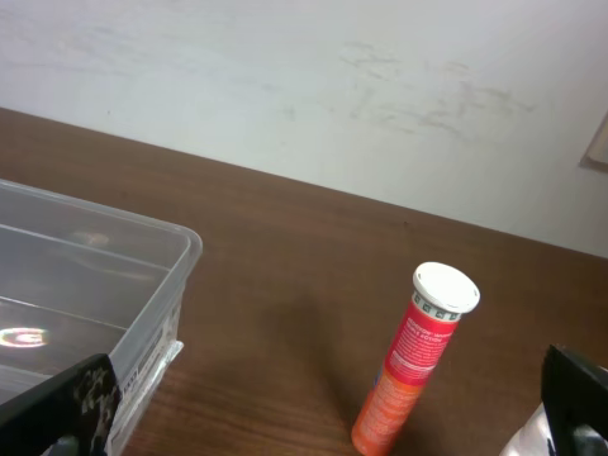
| depth of the container near (51, 272) | 29.0 centimeters |
| TCP lateral offset to the container near (51, 272) | Left: 18.7 centimeters |
